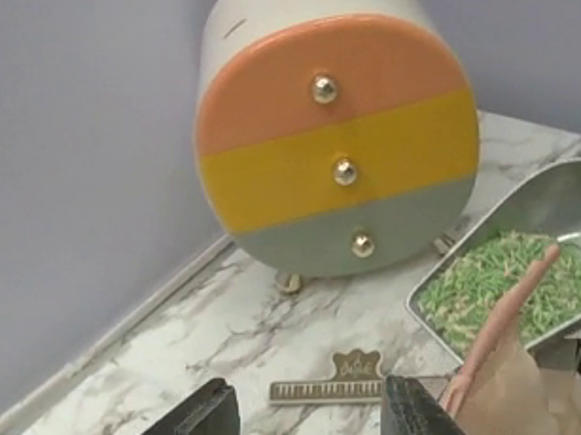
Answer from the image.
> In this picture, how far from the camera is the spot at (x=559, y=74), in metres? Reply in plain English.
Along the camera's viewing axis, the spot at (x=559, y=74) is 0.815 m out.
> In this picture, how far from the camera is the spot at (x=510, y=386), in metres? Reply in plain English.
Along the camera's viewing axis, the spot at (x=510, y=386) is 0.279 m out.
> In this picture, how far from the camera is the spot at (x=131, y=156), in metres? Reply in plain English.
Along the camera's viewing axis, the spot at (x=131, y=156) is 0.717 m out.
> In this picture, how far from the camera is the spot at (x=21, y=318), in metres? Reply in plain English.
Along the camera's viewing axis, the spot at (x=21, y=318) is 0.681 m out.
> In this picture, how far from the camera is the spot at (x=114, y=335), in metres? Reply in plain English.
Along the camera's viewing axis, the spot at (x=114, y=335) is 0.732 m out.
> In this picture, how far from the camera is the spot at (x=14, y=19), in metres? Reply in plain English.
Along the camera's viewing axis, the spot at (x=14, y=19) is 0.609 m out.
